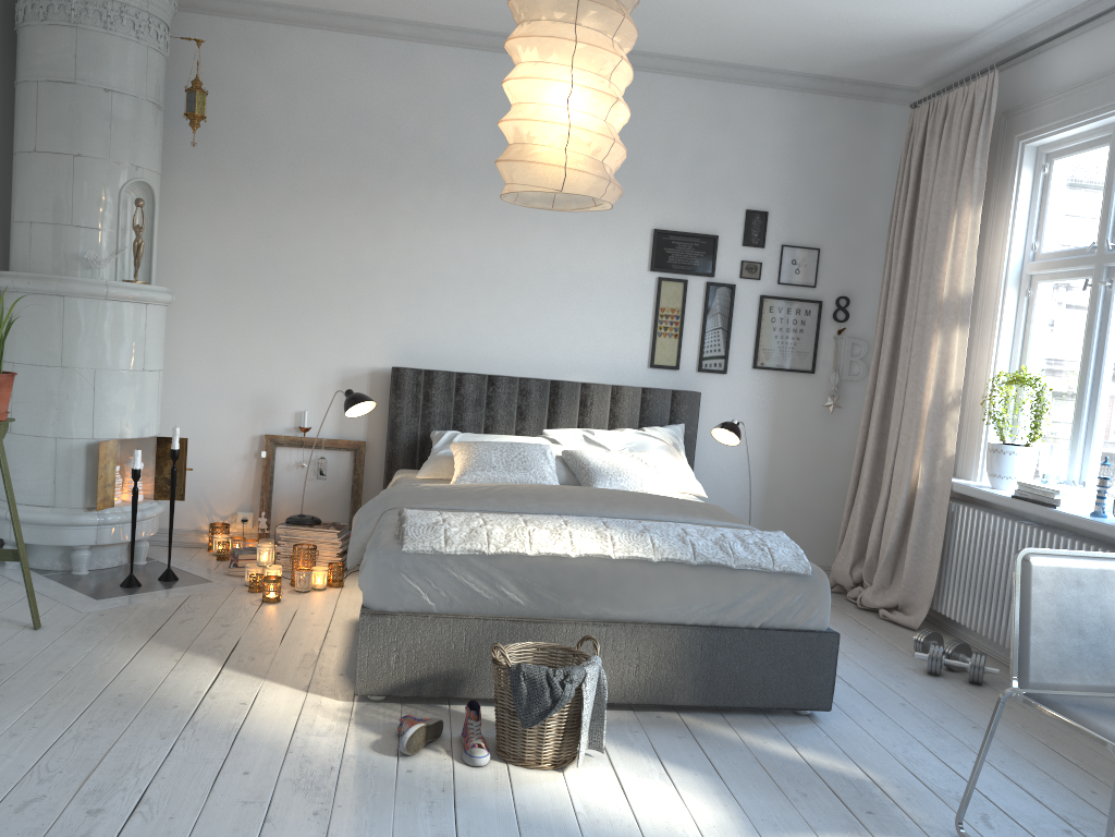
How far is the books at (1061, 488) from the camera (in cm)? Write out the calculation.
Edge pixels: (1016, 487), (1095, 494)
Actual size ≈ 33.0 cm
Apparent size = √((1095 - 1016)² + (494 - 487)²) = 79 px
Focal length ≈ 970 px
Distance = focal length × actual size / apparent size = 970 × 33.0 / 79 = 405.2 cm
